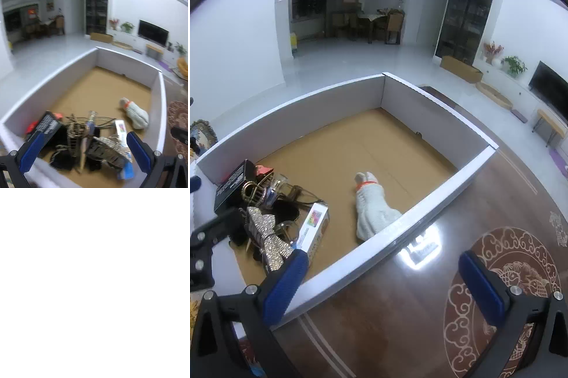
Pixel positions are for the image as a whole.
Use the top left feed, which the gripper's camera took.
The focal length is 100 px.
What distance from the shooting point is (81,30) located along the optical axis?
3721mm

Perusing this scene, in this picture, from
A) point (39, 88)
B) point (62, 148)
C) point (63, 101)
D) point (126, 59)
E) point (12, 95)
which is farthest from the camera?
point (12, 95)

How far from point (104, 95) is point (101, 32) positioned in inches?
130.12

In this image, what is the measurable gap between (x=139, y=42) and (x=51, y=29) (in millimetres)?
3401

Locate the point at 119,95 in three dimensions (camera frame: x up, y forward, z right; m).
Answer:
(-0.005, 0.345, 0.091)

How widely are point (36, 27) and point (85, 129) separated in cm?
489.7

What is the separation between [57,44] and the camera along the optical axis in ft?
8.707

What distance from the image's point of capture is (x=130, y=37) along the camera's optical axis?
2.424 meters

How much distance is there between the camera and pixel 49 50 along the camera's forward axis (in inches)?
90.79

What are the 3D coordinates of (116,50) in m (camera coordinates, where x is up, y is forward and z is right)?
(1.113, 2.278, 0.596)

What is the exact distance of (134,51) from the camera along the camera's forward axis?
2.384m

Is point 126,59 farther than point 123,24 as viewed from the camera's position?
No

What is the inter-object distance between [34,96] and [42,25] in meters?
4.630

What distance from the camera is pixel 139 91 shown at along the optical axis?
0.371 metres

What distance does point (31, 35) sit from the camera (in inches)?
127.37

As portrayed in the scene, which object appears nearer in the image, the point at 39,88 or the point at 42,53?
the point at 39,88

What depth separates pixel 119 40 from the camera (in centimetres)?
267.4

